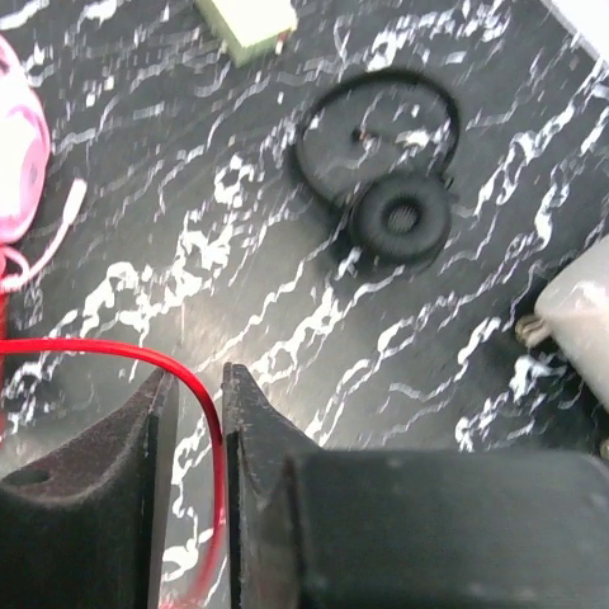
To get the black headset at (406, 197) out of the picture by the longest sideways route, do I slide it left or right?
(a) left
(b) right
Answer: (a) left
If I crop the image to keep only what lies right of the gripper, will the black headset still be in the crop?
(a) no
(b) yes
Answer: (b) yes
